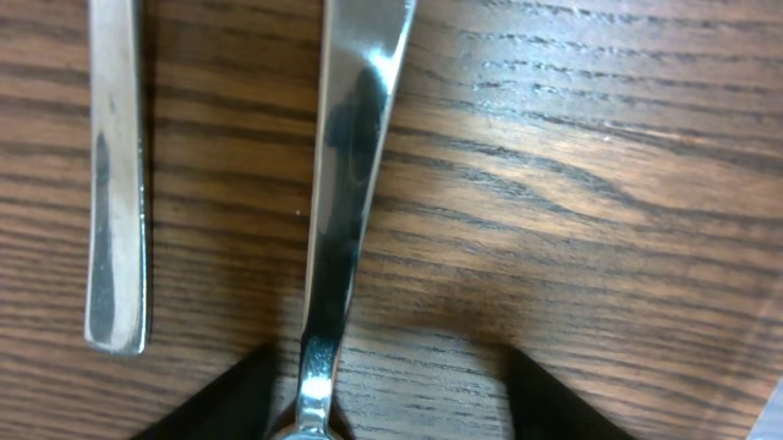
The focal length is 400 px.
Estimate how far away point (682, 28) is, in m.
0.073
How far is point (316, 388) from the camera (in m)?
0.095
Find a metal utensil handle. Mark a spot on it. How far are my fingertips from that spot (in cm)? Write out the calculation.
Where the fingertips would meet: pixel (389, 362), depth ≈ 9.5 cm
Metal utensil handle: pixel (118, 289), depth ≈ 8.9 cm
Ahead = object depth - fingertip depth = 8.9 - 9.5 = -0.6 cm
Right of the fingertips ≈ -6.1 cm
Down from the fingertips ≈ -1.8 cm
Total distance = sqrt(ahead^2 + right^2 + down^2) = sqrt((-0.6)^2 + (-6.1)^2 + (-1.8)^2) = 6.4 cm
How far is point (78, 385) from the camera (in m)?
0.098
